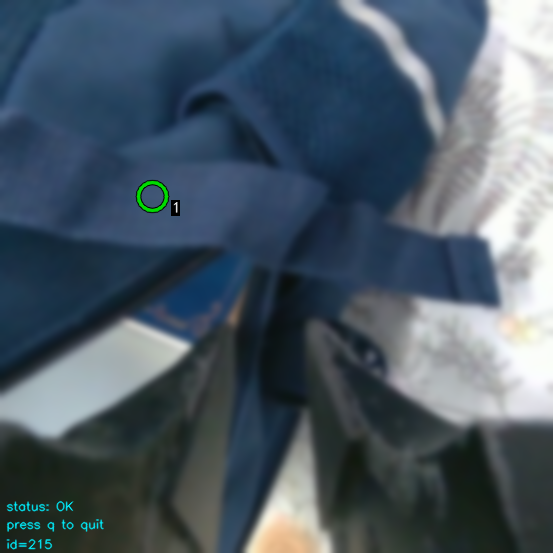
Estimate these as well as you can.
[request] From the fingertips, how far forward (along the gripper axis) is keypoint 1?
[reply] Around 11 millimetres to go.
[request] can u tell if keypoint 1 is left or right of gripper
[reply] Pretty sure it's left.
